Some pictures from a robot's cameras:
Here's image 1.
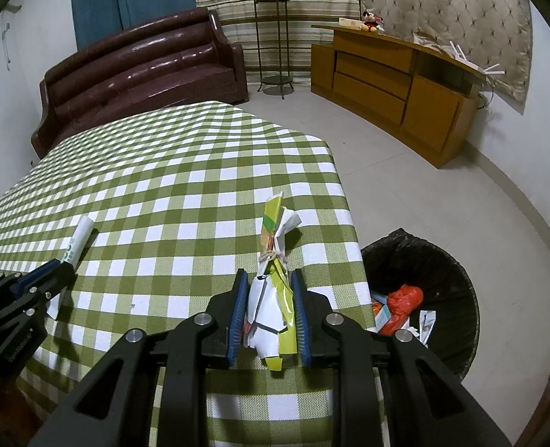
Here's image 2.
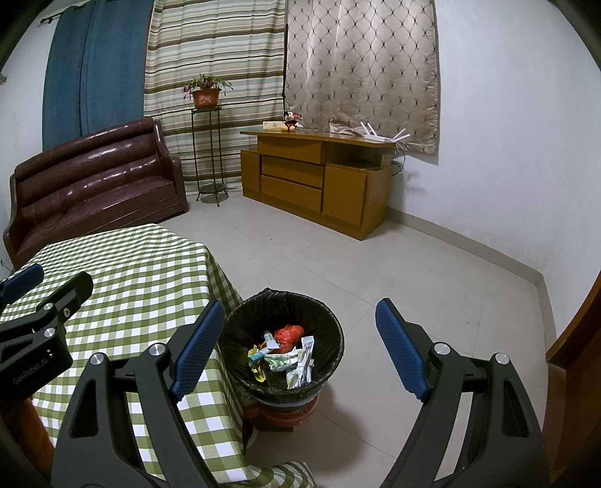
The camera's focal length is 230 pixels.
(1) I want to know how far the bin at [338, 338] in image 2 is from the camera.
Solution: 36.3 cm
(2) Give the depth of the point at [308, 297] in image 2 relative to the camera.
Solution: 43.2 cm
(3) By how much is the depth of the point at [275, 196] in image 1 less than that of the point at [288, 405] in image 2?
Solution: 17.7 cm
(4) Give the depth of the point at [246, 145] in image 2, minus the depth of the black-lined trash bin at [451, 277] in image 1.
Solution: 187.4 cm
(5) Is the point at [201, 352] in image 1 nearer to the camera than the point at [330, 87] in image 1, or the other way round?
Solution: the point at [201, 352] in image 1
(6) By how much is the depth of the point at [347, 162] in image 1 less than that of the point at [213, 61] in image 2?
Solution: 52.8 cm
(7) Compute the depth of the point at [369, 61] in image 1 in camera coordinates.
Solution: 106.2 cm
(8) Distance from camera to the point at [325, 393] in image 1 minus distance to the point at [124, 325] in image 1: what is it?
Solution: -2.7 cm
